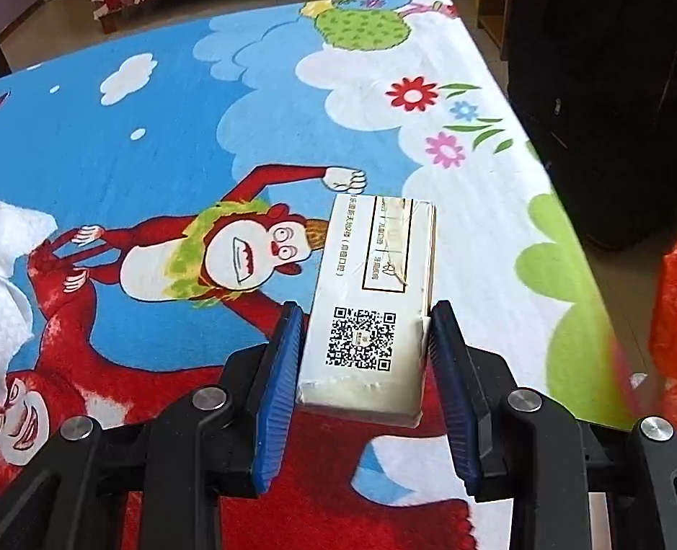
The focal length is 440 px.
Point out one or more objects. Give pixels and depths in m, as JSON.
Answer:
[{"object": "small flat box", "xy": [373, 302], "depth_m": 0.120}]

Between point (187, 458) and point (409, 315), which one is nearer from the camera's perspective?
point (187, 458)

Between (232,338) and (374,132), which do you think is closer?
(232,338)

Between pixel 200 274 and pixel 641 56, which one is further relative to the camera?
pixel 641 56

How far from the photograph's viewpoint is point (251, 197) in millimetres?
246

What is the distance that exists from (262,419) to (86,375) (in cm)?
15.8

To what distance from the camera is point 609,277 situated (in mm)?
842

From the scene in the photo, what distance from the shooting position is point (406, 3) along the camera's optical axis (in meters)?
0.382

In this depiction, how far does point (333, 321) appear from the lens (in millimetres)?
119

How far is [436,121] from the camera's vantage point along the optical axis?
26.6cm

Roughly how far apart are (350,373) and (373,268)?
3.0cm

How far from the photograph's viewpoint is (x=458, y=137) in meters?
0.256

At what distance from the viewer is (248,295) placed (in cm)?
20.8

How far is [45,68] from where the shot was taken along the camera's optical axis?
0.414m

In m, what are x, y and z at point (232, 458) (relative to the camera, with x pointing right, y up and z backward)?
(-0.018, -0.032, -0.071)

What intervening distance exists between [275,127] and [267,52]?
115mm

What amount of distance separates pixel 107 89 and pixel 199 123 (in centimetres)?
14.4

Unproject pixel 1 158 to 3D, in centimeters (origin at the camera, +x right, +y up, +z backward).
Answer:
(-31.6, 9.2, -31.5)
